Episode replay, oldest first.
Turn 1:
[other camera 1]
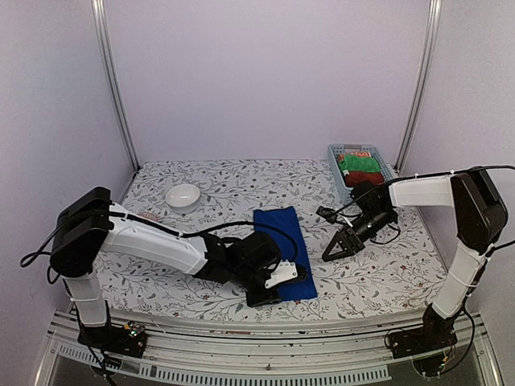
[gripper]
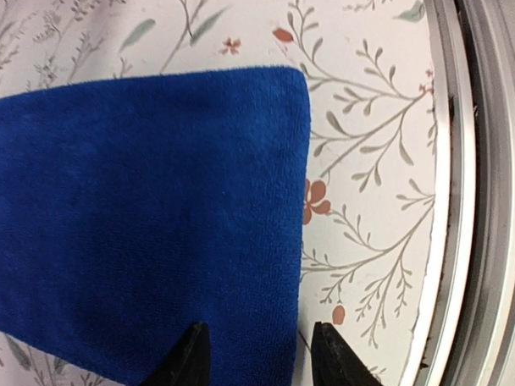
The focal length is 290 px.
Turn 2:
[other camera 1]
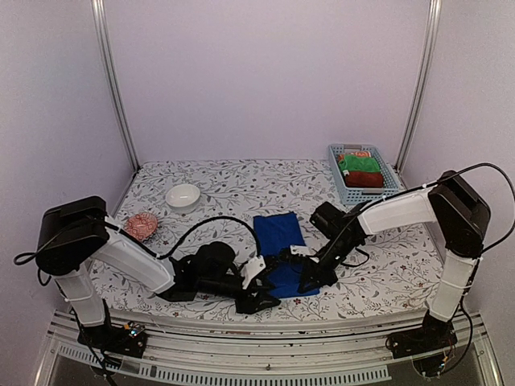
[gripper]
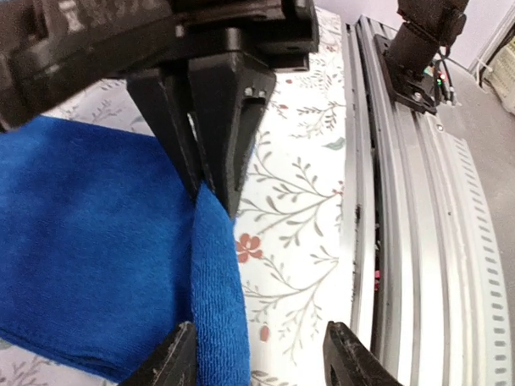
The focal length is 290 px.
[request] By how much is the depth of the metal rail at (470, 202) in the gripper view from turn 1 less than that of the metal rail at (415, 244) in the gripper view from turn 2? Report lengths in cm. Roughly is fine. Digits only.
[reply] 7
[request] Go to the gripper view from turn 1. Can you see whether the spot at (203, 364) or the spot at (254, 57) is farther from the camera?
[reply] spot at (254, 57)
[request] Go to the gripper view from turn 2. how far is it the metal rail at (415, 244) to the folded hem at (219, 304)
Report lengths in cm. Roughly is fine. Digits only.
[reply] 16
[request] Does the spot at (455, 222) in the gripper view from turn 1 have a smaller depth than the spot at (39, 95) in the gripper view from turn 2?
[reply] no
